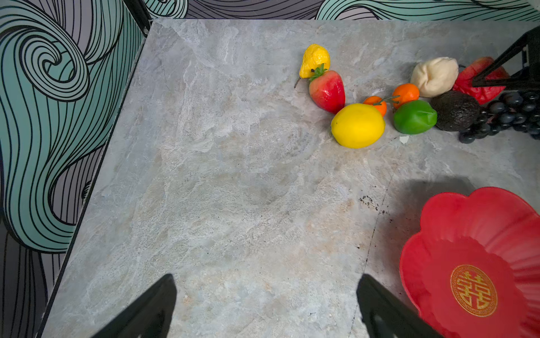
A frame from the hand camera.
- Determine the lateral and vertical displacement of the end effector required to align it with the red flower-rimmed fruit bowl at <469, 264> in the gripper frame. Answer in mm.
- Go 300 millimetres right and 145 millimetres down.
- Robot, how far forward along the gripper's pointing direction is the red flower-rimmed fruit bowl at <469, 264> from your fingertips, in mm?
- About 126 millimetres, forward only.
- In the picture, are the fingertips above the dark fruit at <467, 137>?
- No.
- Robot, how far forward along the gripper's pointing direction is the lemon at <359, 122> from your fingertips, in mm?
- About 239 millimetres, forward only.
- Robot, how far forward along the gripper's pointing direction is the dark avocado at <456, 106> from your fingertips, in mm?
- About 263 millimetres, forward only.
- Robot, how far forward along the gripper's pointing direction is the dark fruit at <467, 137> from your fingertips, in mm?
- About 257 millimetres, forward only.
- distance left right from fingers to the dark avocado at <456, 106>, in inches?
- 12.7 inches right, approximately.
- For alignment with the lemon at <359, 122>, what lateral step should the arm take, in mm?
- Roughly 151 millimetres right for the lemon at <359, 122>.
